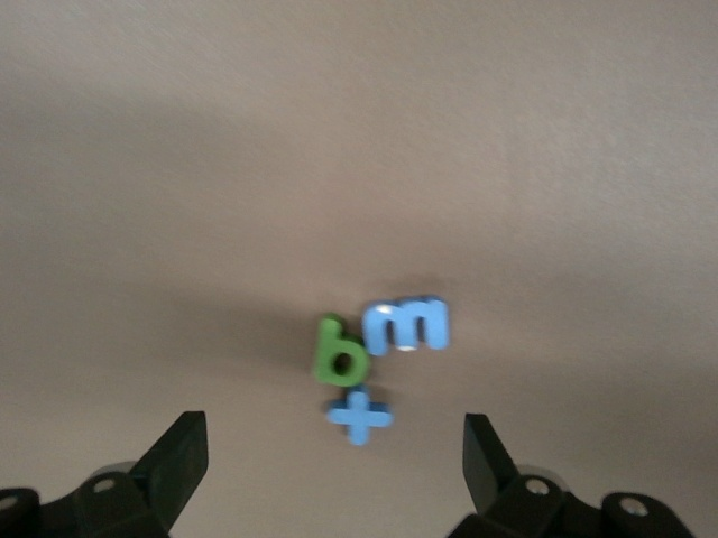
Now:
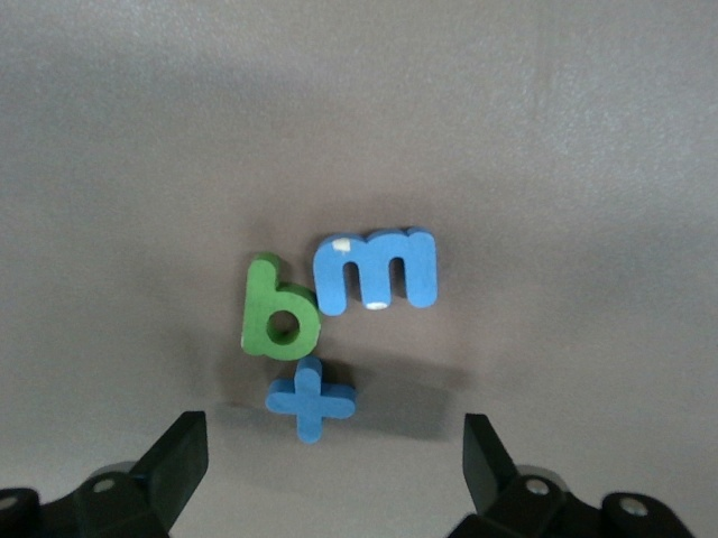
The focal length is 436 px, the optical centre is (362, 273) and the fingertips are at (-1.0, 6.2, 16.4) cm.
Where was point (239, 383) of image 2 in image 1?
[311, 402]
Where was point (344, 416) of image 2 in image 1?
[384, 425]
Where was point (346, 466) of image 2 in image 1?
[384, 463]
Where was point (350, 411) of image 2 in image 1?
[389, 422]
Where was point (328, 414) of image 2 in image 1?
[372, 424]
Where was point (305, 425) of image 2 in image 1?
[355, 432]
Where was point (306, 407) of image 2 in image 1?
[356, 419]
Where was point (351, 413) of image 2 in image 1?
[389, 423]
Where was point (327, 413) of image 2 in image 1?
[371, 423]
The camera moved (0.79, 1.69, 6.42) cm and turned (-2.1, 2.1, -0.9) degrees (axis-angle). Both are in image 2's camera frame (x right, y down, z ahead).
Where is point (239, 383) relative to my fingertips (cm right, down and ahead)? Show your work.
In image 1: (311, 402)
Lens distortion: small
Corrected for the turn = (311, 402) rotated by (2.1, -2.1, 0.9) degrees = (293, 384)
Parallax in x = 293 − 239 = 54 px
Pixels from centre = 293 − 362 = -69 px
Depth = (focal length × move right − pixels from centre × move ahead) ÷ parallax = (436 × 0.79 − (-69) × 6.42) ÷ 54 = (344.44 − (-442.98)) ÷ 54 = 787.42 ÷ 54 = 14.6 cm
Right of the camera = (x − centre x) × depth ÷ focal length = (239 − 362) × 14.6 ÷ 436 = -4.1 cm
Down from the camera = (y − centre y) × depth ÷ focal length = (383 − 273) × 14.6 ÷ 436 = 3.7 cm
Offset = (right, down, depth) − fingertips = (-4.1, 3.7, 14.6) − (-1.0, 6.2, 16.4) = (-3.1, -2.5, -1.8) cm
Between the fingers? no
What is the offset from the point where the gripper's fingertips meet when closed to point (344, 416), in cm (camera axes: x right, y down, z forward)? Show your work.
In image 1: (384, 425)
Lens distortion: small
Corrected for the turn = (384, 425) rotated by (2.1, -2.1, 0.9) degrees = (366, 407)
Parallax in x = 366 − 344 = 22 px
Pixels from centre = 366 − 362 = 4 px
Depth = (focal length × move right − pixels from centre × move ahead) ÷ parallax = (436 × 0.79 − 4 × 6.42) ÷ 22 = (344.44 − 25.68) ÷ 22 = 318.76 ÷ 22 = 14.5 cm
Right of the camera = (x − centre x) × depth ÷ focal length = (344 − 362) × 14.5 ÷ 436 = -0.6 cm
Down from the camera = (y − centre y) × depth ÷ focal length = (416 − 273) × 14.5 ÷ 436 = 4.8 cm
Offset = (right, down, depth) − fingertips = (-0.6, 4.8, 14.5) − (-1.0, 6.2, 16.4) = (0.4, -1.4, -1.9) cm
Between the fingers? maybe
